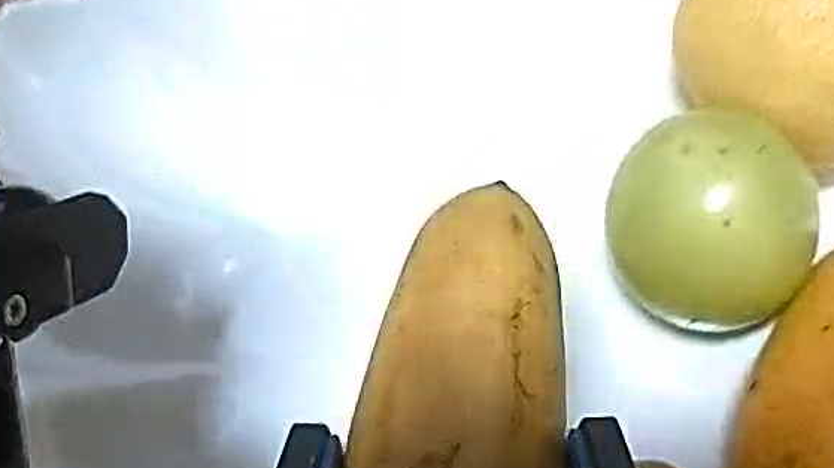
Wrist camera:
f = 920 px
Told to pick the object farther right in the photo, which should the robot choose: the green round fruit seen at (715, 218) or the yellow banana? Answer in JSON.
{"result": "the green round fruit"}
Tracing a straight line with your finger from the green round fruit seen at (715, 218) toward the yellow banana, do you move left or right? Answer in JSON.
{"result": "left"}
Would the green round fruit seen at (715, 218) have a smaller row number than the yellow banana in an image array where row 0 is the top? Answer in JSON.
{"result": "yes"}
If the arm drove the camera straight at either of the yellow banana or the green round fruit seen at (715, 218) at the same speed, which would leave more time to stop before impact? Answer in JSON.
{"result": "the green round fruit"}
